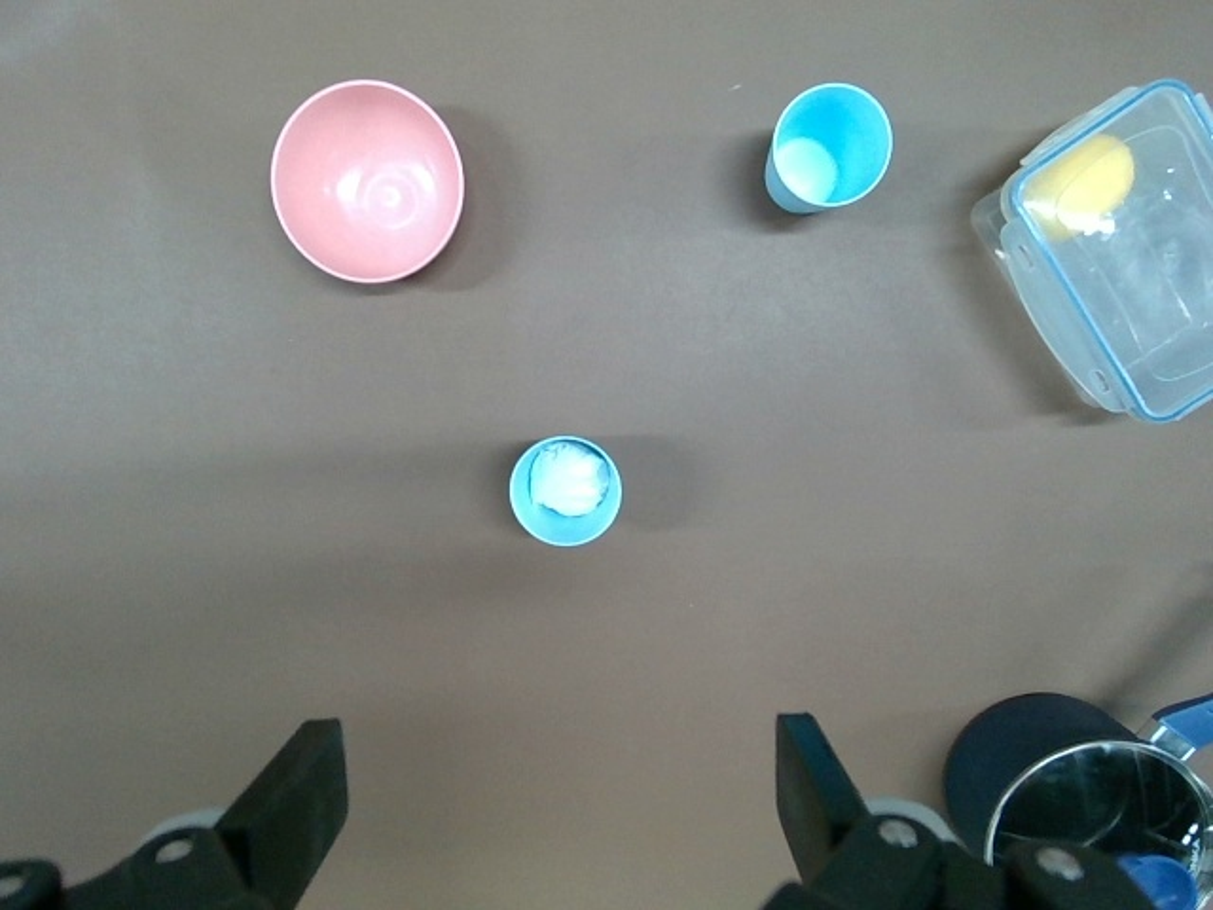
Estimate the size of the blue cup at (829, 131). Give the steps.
Actual size ≈ 8.7 cm
Opposite edges: (829, 84), (829, 207)
Size in pixels = 207 − 84 = 123 px
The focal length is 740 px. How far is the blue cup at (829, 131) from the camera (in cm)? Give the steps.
Distance from the camera = focal length × actual size / size in pixels = 740 × 8.7 / 123 = 52.3 cm
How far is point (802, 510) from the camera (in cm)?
58.7
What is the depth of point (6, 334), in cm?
57.9
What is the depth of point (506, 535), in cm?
59.5
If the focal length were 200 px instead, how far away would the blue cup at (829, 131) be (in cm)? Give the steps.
Distance from the camera = focal length × actual size / size in pixels = 200 × 8.7 / 123 = 14.1 cm
